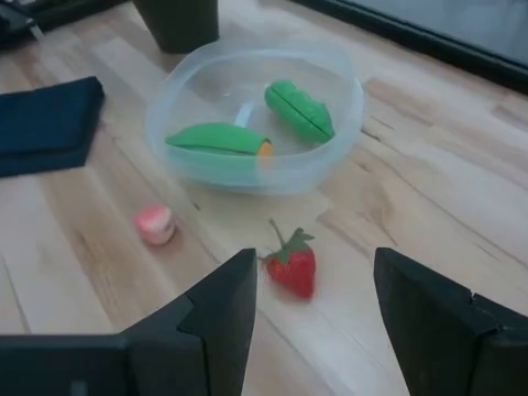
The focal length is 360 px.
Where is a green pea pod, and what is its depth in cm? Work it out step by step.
Location: (299, 110)
Endpoints: (289, 123), (312, 99)
Apparent size = √((312 − 289)² + (123 − 99)²) = 33 px
Real size ≈ 2.9 cm
Distance = focal length × real size ÷ apparent size = 360 × 2.9 ÷ 33 = 31.6 cm
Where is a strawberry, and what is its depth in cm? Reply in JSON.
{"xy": [289, 263], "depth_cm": 22.1}
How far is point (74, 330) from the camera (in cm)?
23.2
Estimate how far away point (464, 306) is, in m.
0.068
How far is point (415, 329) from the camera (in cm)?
8.0
